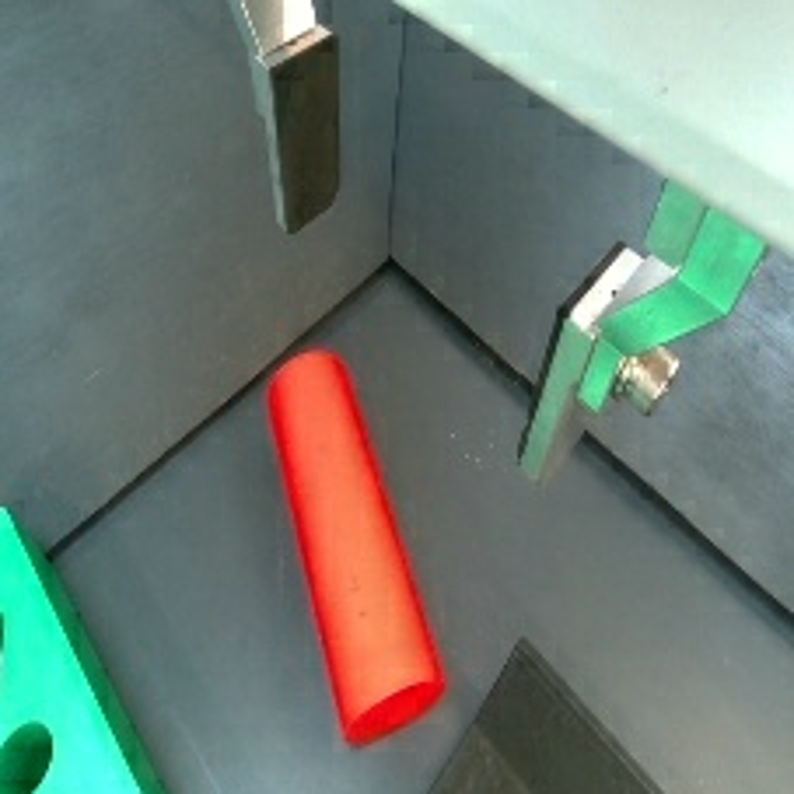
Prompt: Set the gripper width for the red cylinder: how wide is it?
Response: 0.047 meters

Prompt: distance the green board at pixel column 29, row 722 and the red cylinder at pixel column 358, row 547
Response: 0.146 meters

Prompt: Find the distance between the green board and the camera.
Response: 0.220 meters

